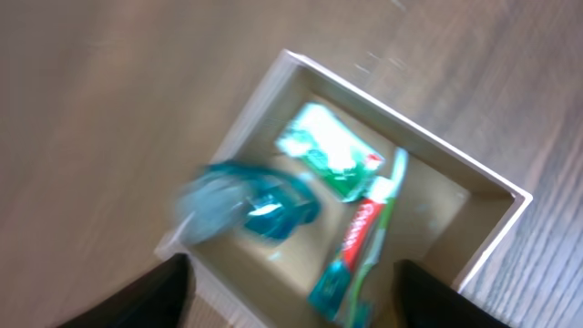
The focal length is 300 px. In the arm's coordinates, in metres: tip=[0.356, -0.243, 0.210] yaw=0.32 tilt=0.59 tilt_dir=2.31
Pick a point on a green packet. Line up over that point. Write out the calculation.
Green packet: pixel (316, 139)
Spot straight below the gripper: (345, 214)
Gap right in the picture ≈ -0.024 m
Gap up in the picture ≈ 0.071 m
Picture right, in the arm's axes = (cos(yaw), sin(yaw)) = (cos(0.32), sin(0.32)) = (0.949, 0.315)
Picture up, in the arm's axes = (-sin(yaw), cos(yaw)) = (-0.315, 0.949)
Move = gap right × picture right + gap up × picture up = -0.024 × (0.949, 0.315) + 0.071 × (-0.315, 0.949) = (-0.045, 0.060) m
New position = tip + move = (0.356, -0.243) + (-0.045, 0.060) = (0.311, -0.183) m
Length of the move = √((-0.045)² + 0.060²) = 0.075 m
Lined up before the move (within 0.02 m)? 0.075 ≥ 0.02, so no
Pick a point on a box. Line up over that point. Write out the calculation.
Box: pixel (460, 205)
Spot straight below the gripper: (345, 214)
Gap right in the picture ≈ 0.106 m
Gap up in the picture ≈ 0.012 m
Picture right, in the arm's axes = (cos(yaw), sin(yaw)) = (cos(0.32), sin(0.32)) = (0.949, 0.315)
Picture up, in the arm's axes = (-sin(yaw), cos(yaw)) = (-0.315, 0.949)
Move = gap right × picture right + gap up × picture up = 0.106 × (0.949, 0.315) + 0.012 × (-0.315, 0.949) = (0.097, 0.045) m
New position = tip + move = (0.356, -0.243) + (0.097, 0.045) = (0.453, -0.198) m
Length of the move = √(0.097² + 0.045²) = 0.107 m
Lined up before the move (within 0.02 m)? 0.107 ≥ 0.02, so no
